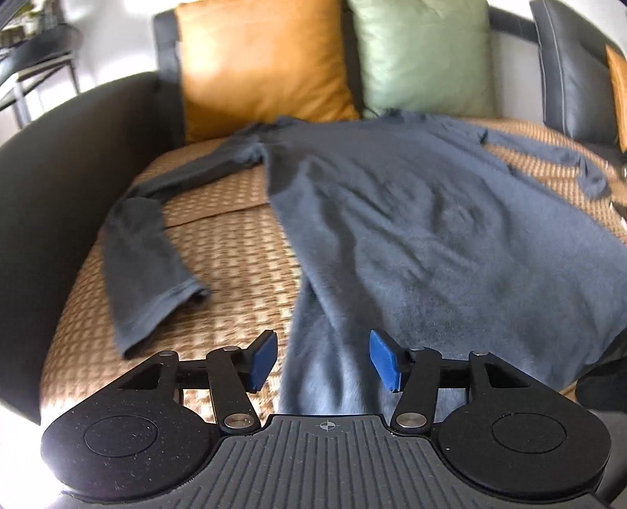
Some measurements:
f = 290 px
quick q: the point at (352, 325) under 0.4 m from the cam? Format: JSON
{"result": true}
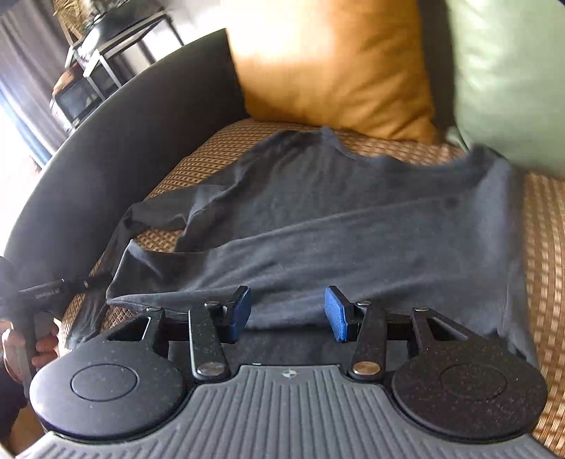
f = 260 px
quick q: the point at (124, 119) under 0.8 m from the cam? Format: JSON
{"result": true}
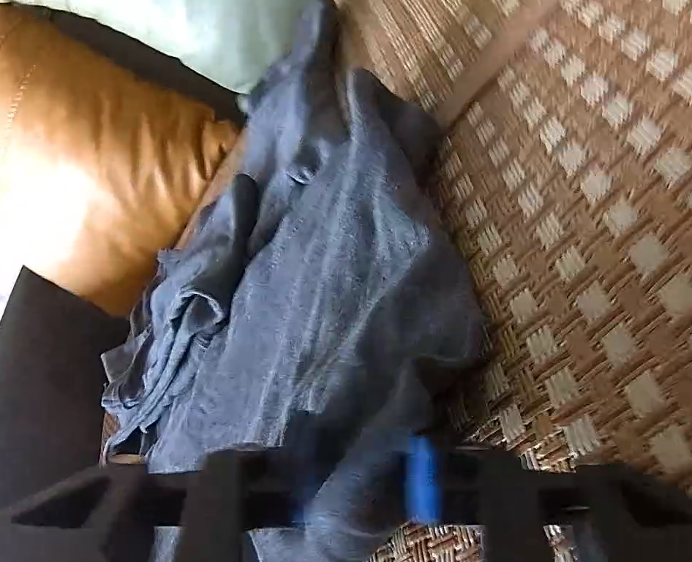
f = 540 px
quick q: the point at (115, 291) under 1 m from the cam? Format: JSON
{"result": true}
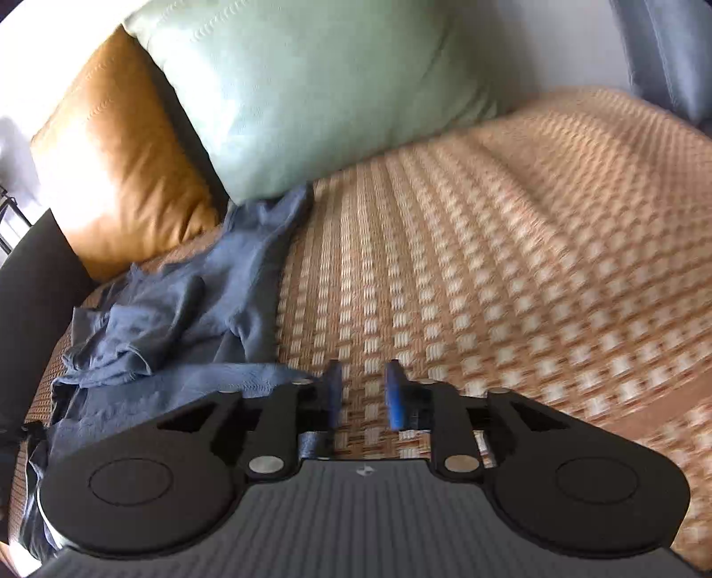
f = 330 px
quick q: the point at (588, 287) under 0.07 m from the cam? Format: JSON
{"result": false}
